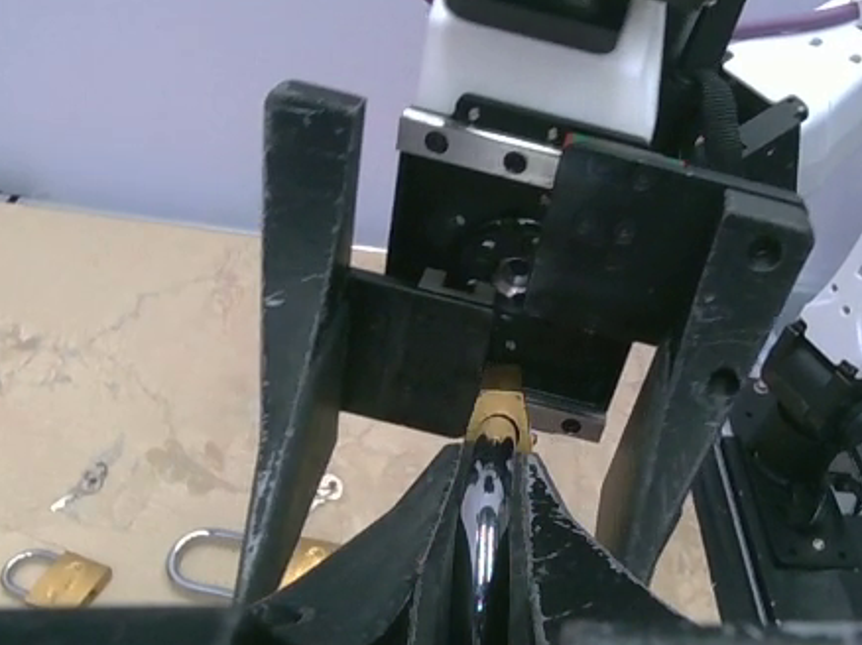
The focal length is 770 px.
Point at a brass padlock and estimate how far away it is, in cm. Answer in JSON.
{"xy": [73, 579], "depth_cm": 46.2}
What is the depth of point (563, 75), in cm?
18.2
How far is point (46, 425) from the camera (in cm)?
55.1
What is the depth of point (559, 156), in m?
0.178
